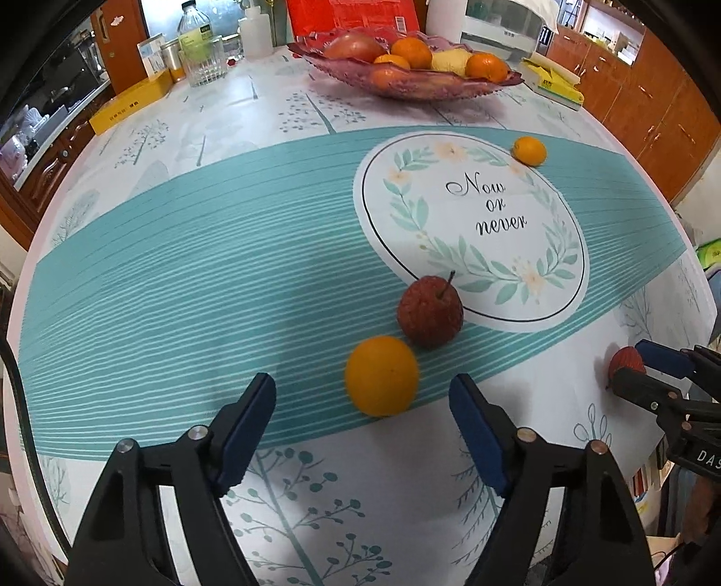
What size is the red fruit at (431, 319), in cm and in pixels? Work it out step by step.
Physical span ≈ 3.4 cm
Opposite edges: (421, 277), (438, 346)
Span in pixels = √((438 - 421)² + (346 - 277)²) = 71 px
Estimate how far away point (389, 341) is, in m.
0.12
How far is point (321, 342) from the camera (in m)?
0.14
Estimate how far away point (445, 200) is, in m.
0.18
